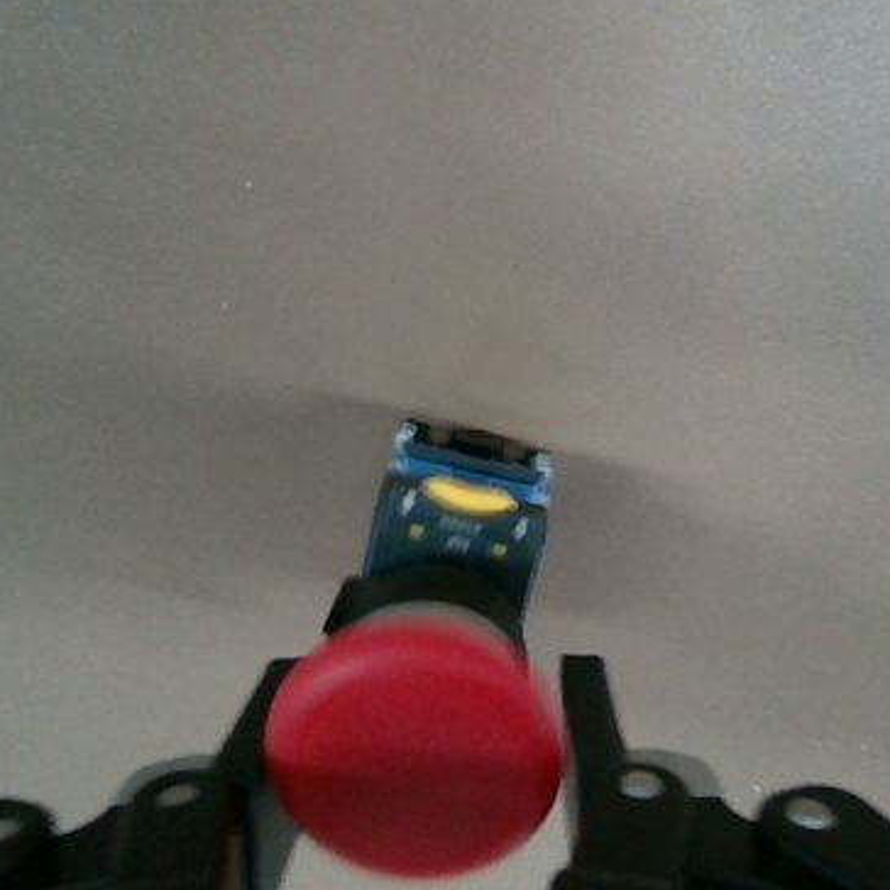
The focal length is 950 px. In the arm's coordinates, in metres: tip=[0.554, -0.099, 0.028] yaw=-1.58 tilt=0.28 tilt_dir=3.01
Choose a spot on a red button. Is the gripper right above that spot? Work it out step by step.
Red button: at (416, 754)
Spot straight below the gripper: (437, 711)
Offset right in the image ≈ 0.002 m
Offset up in the image ≈ 0.024 m, after correcting for the viewing angle (in raw pixels, the point is below the landing spot)
Image right, in the arm's axes = (cos(yaw), sin(yaw)) = (cos(-1.58), sin(-1.58)) = (-0.009, -1.000)
Image up, in the arm's axes = (-sin(yaw), cos(yaw)) = (1.000, -0.009)
Move = offset right × image right + offset up × image up = 0.002 × (-0.009, -1.000) + 0.024 × (1.000, -0.009) = (0.024, -0.002) m
Goal = tip + move = (0.554, -0.099) + (0.024, -0.002) = (0.578, -0.101) m
Length of the move = √(0.024² + (-0.002)²) = 0.024 m
Lined up (within 0.02 m)? 0.024 ≥ 0.02, so no
